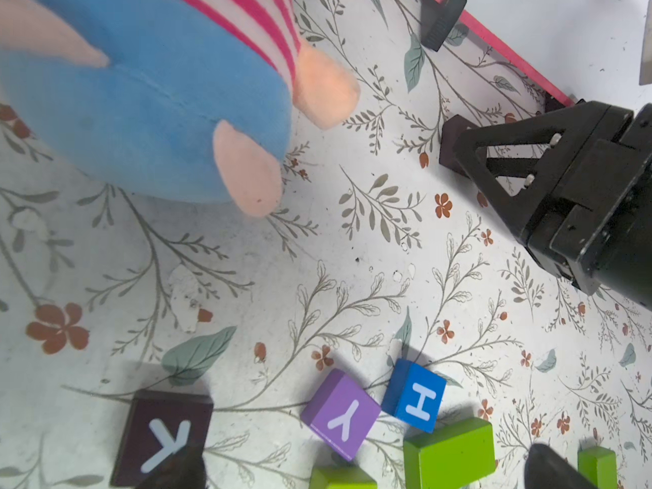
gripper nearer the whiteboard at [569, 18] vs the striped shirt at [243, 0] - the striped shirt
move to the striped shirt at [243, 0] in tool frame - left 3.9 cm, up 11.1 cm, forward 6.5 cm
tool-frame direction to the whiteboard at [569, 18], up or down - up
